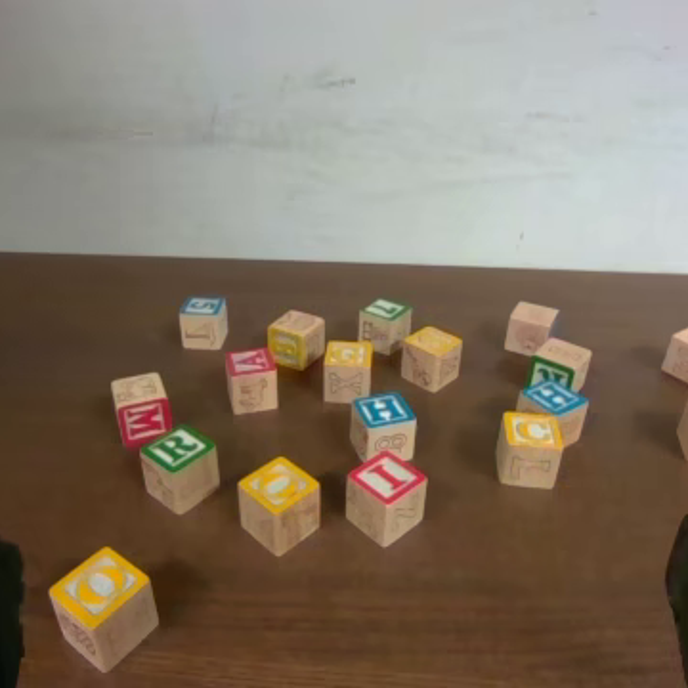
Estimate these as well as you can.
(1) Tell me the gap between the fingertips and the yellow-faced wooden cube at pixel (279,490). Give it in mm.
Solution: Close to 218 millimetres.
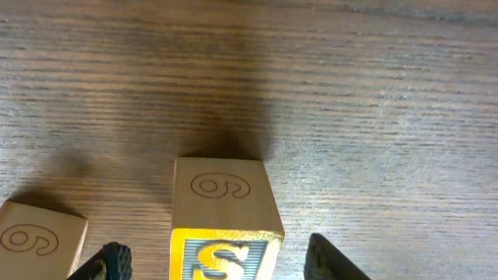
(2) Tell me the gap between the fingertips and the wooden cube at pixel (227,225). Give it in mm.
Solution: Close to 15 millimetres.
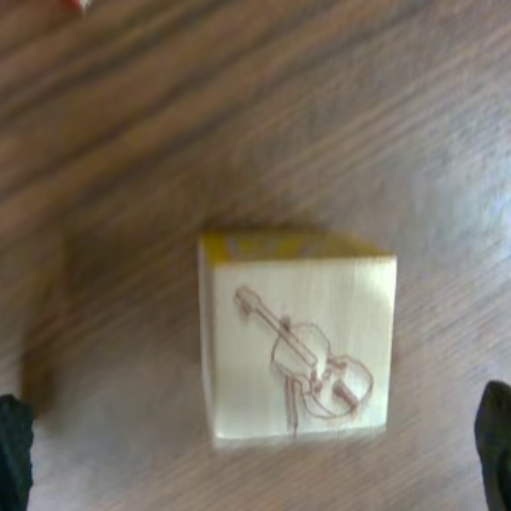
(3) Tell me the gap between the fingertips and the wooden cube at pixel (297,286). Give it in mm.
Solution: Close to 36 millimetres.
